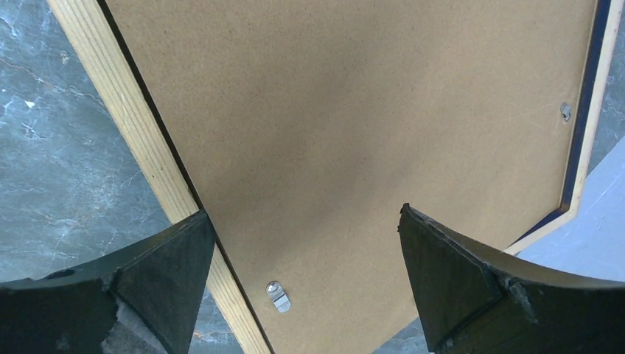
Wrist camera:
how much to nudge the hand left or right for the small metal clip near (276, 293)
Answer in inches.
Left 0.8 in.
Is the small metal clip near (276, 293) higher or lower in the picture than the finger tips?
Lower.
